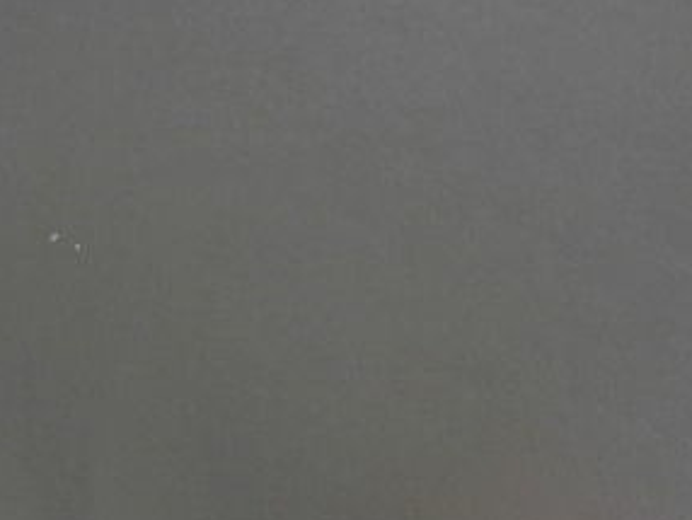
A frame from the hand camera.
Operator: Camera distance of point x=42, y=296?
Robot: The depth is 218 mm.
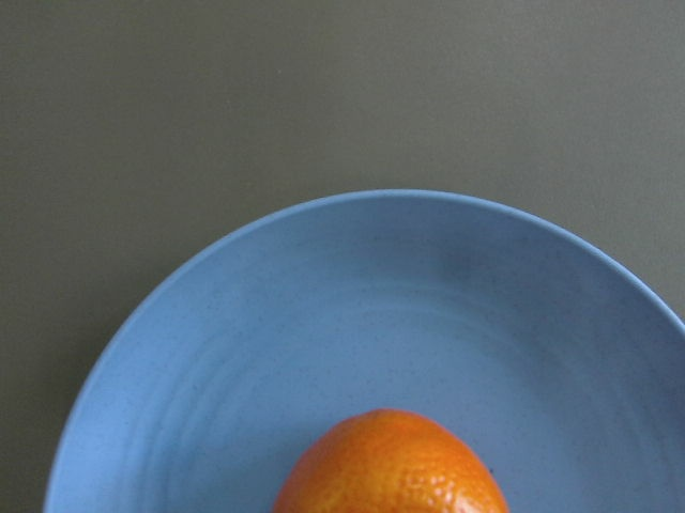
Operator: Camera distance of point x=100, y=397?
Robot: The depth is 157 mm.
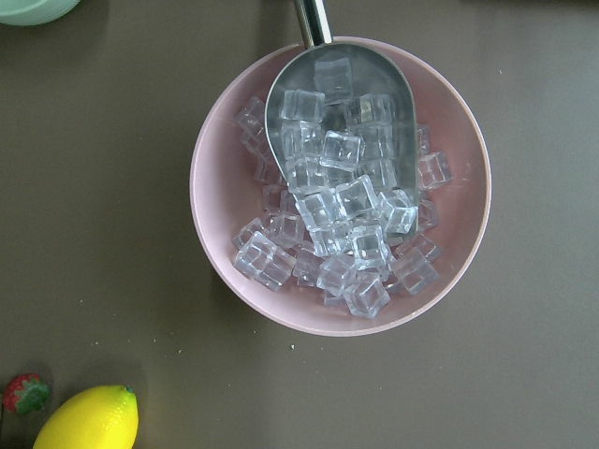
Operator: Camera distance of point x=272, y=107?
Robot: The depth is 292 mm.
